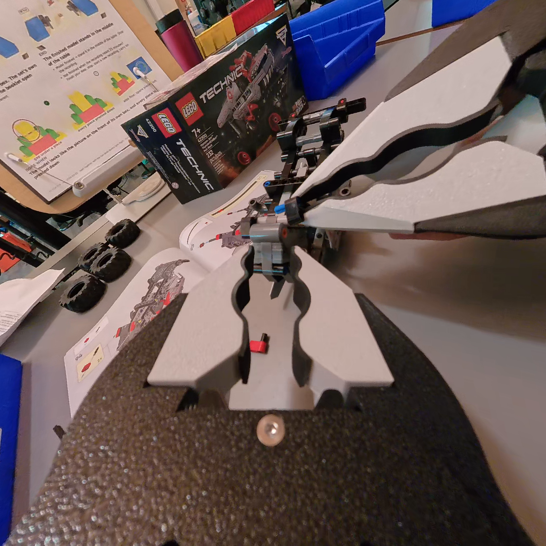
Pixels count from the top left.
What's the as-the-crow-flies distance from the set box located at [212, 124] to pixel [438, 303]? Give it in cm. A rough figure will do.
The distance from the set box located at [212, 124] to pixel [438, 303] is 37 cm.
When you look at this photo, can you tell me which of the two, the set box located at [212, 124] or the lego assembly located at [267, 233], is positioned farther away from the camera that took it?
Between the lego assembly located at [267, 233] and the set box located at [212, 124], the one that lies farther from the camera is the set box.
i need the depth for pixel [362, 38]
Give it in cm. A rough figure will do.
In camera coordinates, pixel [362, 38] has a depth of 44 cm.
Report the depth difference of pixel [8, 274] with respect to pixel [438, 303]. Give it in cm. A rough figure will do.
The distance from the camera to pixel [8, 274] exceeds that to pixel [438, 303] by 245 cm.
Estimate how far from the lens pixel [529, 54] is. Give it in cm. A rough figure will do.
The depth at pixel [529, 54] is 8 cm.
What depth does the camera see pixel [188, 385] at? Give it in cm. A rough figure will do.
Pixel [188, 385] is at a depth of 6 cm.
